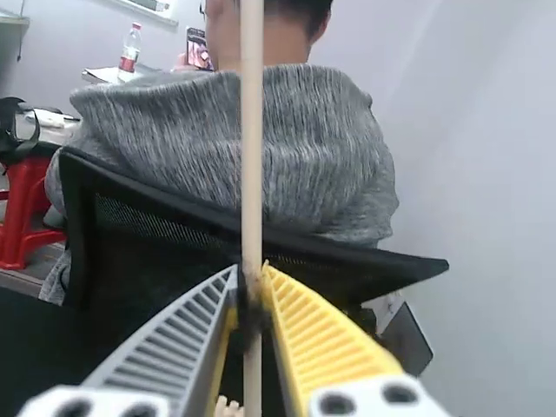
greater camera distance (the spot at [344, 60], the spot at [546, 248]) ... the spot at [344, 60]
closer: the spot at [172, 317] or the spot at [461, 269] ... the spot at [172, 317]
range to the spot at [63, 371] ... 37.4 cm
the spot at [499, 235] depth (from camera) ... 119.1 cm
